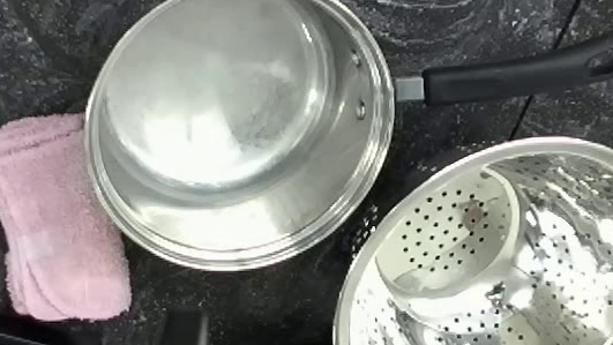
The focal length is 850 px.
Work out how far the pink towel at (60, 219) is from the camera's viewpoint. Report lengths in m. 0.545 meters.
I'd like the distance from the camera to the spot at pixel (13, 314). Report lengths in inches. 23.2 inches.
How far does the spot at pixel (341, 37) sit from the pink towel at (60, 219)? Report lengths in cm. 21.4 centimeters.
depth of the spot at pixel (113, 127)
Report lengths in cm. 52.8 centimeters.
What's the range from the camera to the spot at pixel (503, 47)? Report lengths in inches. 24.5 inches.
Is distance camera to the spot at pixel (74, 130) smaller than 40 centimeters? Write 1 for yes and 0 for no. 0
